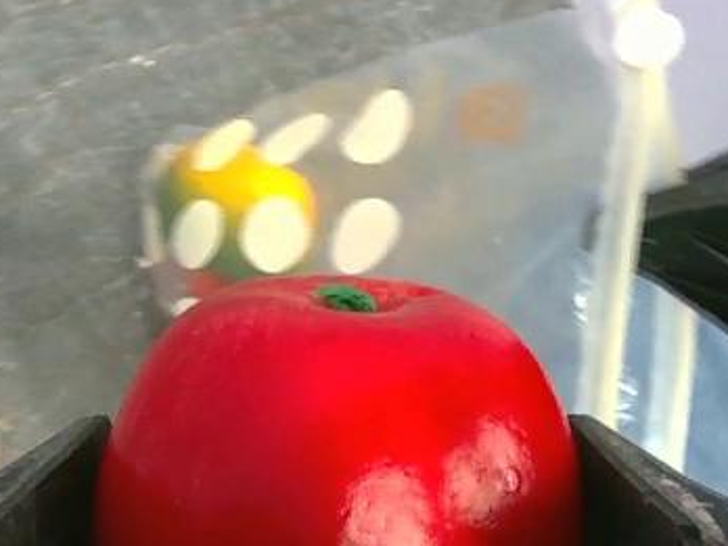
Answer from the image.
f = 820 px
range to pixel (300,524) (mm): 97
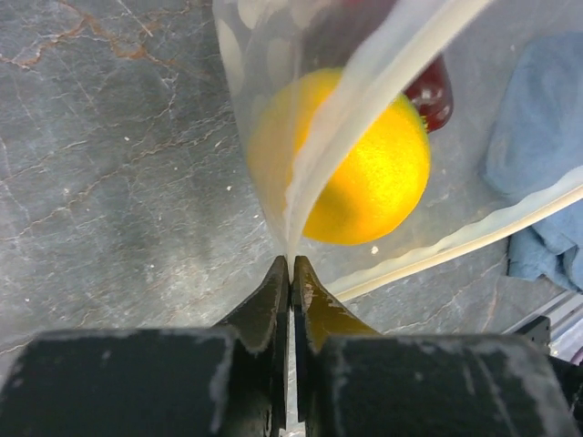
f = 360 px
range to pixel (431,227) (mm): 331
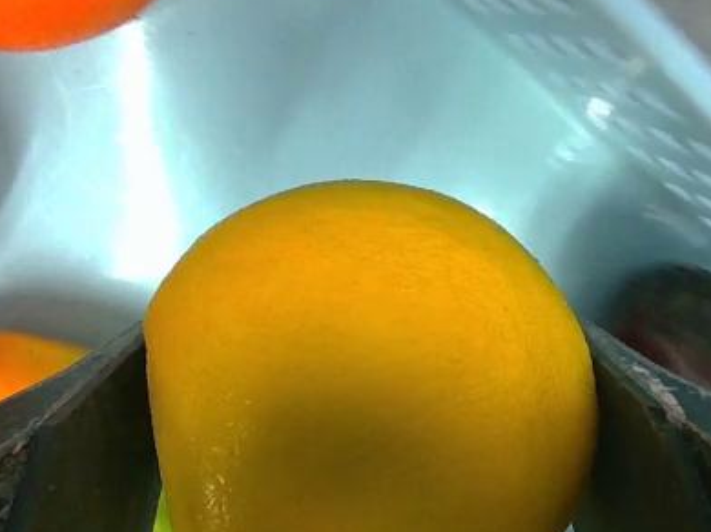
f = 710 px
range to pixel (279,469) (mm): 97
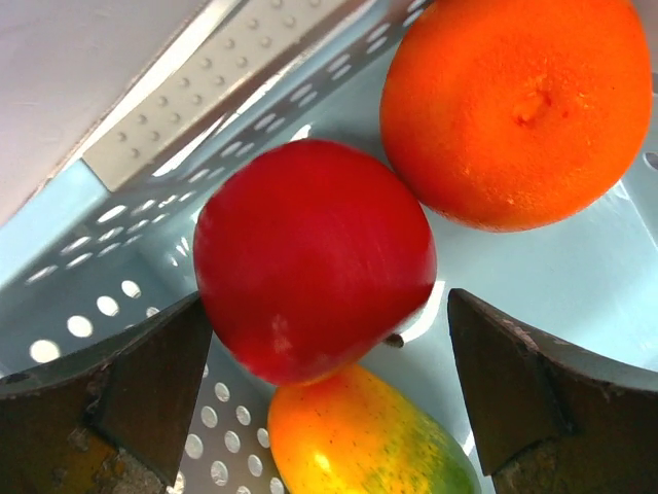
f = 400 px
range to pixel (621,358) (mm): 186
